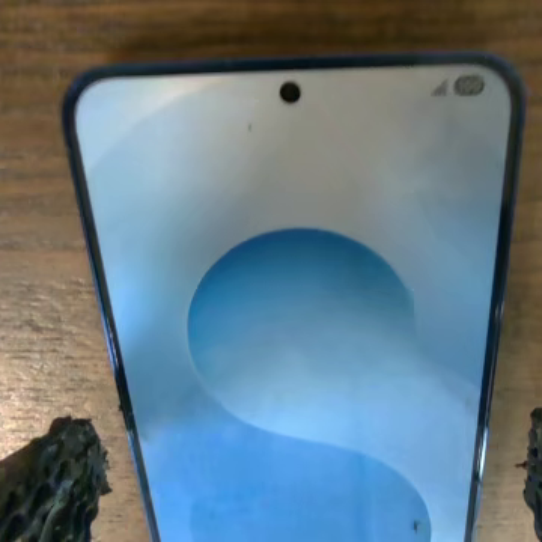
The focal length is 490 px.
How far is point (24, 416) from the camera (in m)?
0.11
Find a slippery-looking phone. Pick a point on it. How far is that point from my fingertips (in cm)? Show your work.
Where the fingertips would meet: at (315, 445), depth ≈ 9.5 cm
Slippery-looking phone: at (295, 185), depth ≈ 8.2 cm
Ahead = object depth - fingertip depth = 8.2 - 9.5 = -1.3 cm
Right of the fingertips ≈ -0.3 cm
Down from the fingertips ≈ -4.8 cm
Straight-line distance = √(ahead² + right² + down²) = √((-1.3)² + (-0.3)² + (-4.8)²) = 5.0 cm
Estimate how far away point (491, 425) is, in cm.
11.5
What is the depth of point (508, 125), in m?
0.08
